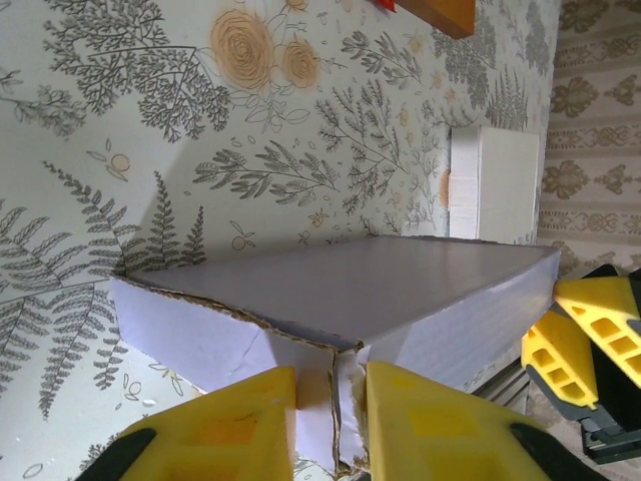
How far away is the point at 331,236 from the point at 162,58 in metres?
0.150

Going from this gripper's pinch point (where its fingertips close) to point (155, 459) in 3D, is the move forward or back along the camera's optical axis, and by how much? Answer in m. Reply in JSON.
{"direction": "back", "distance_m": 0.035}

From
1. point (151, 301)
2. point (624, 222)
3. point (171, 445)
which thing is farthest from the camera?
point (624, 222)

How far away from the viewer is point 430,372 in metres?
0.116

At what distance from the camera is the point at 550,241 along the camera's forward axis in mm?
691

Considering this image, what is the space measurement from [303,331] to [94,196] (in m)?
0.120

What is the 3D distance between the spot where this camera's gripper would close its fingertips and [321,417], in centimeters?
0.8

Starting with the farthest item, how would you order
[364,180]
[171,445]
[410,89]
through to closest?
[410,89], [364,180], [171,445]

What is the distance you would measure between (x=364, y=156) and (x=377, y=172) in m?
0.021

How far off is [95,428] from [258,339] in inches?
4.91

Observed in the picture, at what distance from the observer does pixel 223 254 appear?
21.3cm

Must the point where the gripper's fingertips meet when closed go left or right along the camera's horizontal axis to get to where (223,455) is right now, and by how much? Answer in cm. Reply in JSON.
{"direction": "left", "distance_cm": 1.7}

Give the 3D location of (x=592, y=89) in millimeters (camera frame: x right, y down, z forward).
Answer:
(450, -254, 647)

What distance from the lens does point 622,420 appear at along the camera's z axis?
21.9 cm

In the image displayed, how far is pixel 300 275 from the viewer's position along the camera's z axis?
165mm

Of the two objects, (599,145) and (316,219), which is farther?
(599,145)

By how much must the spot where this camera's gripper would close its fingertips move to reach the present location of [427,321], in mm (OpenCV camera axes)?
(27, -12, 14)

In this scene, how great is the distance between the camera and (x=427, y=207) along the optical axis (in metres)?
0.371

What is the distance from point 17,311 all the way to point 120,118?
3.43 inches

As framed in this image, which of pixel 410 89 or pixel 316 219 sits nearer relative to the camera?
pixel 316 219

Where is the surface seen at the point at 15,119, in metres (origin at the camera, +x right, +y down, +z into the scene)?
(-0.113, -0.044, 0.141)

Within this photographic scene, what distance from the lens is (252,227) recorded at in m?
0.225

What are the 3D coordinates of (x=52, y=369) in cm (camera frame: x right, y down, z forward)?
(-11.1, 5.2, 15.8)

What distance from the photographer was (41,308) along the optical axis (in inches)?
6.02

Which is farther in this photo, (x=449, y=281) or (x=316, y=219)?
(x=316, y=219)

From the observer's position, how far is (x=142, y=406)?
0.615 feet

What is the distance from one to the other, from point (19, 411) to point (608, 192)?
770 mm
